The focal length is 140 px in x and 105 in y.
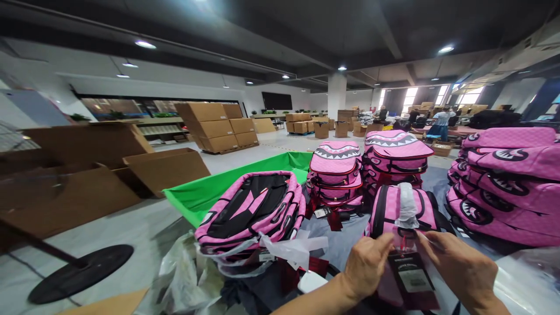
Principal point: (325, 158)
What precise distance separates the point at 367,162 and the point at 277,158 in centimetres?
202.4

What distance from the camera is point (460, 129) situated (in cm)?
440.8

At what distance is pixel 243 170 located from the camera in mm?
2258

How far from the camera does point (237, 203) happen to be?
666 mm

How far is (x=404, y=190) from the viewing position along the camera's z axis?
1.191ft

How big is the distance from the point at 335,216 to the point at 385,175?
0.411 meters

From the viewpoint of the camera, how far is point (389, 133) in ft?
3.186

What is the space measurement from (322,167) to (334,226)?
0.423m

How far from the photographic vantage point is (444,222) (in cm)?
31.9

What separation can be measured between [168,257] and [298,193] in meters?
1.288

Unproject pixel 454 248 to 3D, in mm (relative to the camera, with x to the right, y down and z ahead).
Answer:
(220, 204, 235)

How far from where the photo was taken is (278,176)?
82.1cm

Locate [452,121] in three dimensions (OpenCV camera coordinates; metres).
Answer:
(3.791, -1.470, 4.111)

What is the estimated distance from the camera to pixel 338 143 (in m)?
1.066

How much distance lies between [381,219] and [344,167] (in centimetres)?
50.8

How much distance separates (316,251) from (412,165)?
70.7cm

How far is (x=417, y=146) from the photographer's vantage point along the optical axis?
2.671 feet

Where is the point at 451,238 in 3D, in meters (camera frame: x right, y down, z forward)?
(0.232, 0.195, 0.253)
